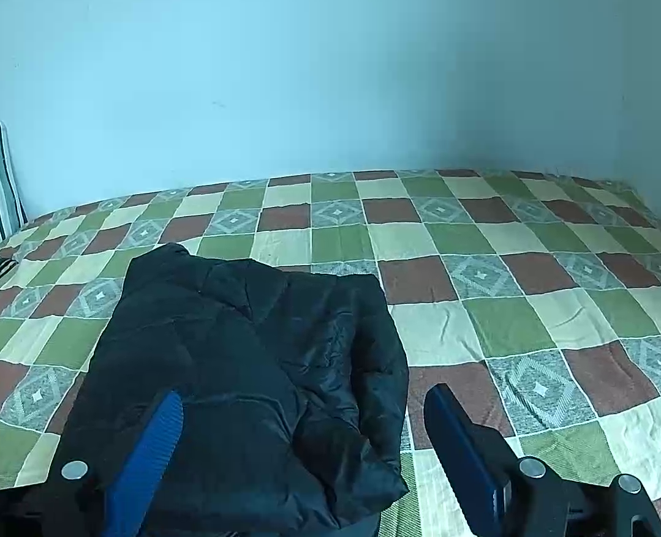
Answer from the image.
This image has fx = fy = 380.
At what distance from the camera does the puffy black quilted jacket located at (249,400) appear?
0.243 metres
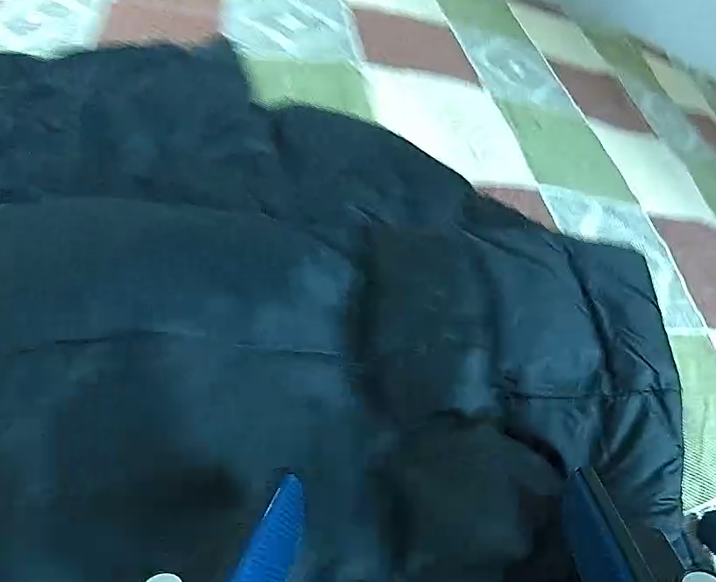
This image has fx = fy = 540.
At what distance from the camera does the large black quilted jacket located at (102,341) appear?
0.172 metres
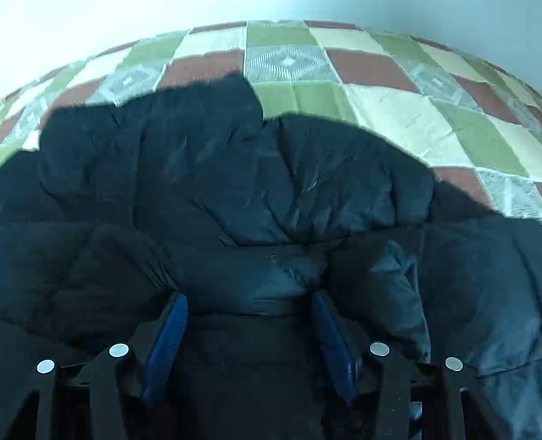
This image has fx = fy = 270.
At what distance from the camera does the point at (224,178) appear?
0.142 metres
